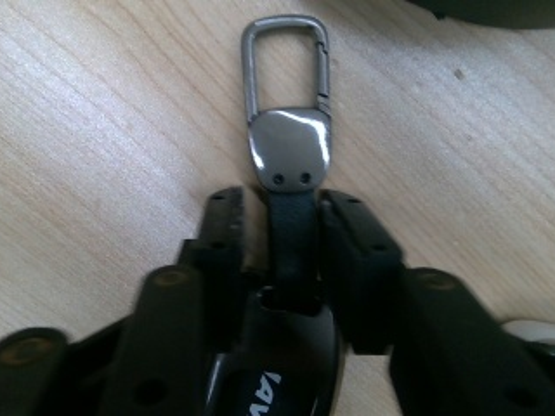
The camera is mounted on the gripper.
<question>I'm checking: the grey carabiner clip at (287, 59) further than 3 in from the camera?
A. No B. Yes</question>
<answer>B</answer>
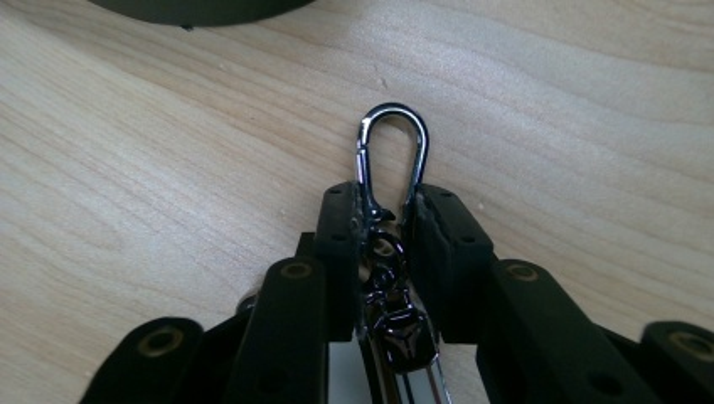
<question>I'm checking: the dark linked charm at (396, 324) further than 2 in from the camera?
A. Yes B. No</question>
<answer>A</answer>
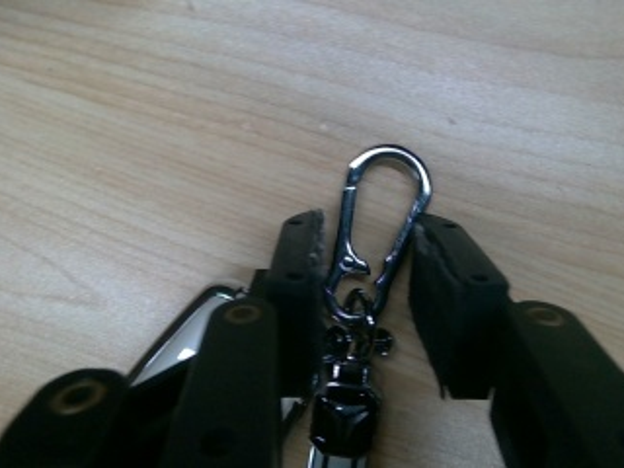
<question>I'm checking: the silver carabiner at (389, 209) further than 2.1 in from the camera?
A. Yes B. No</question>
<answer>A</answer>
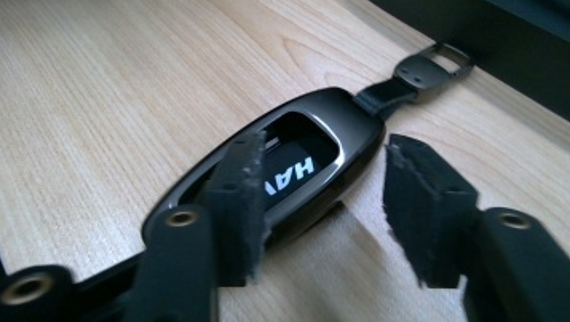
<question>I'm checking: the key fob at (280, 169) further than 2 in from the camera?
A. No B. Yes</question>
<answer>B</answer>
